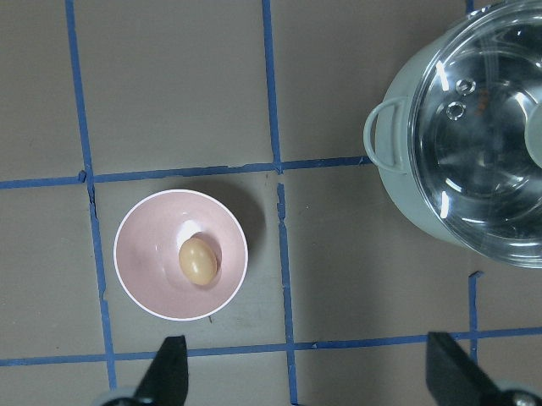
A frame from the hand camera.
What's the left-right separation from the fingertips to the egg (centimeters)? Roughly is fine.
10 left

Along the approach direction, how far is the egg past the fingertips (centimeters)? Roughly is fine. Leave out the unit.
30

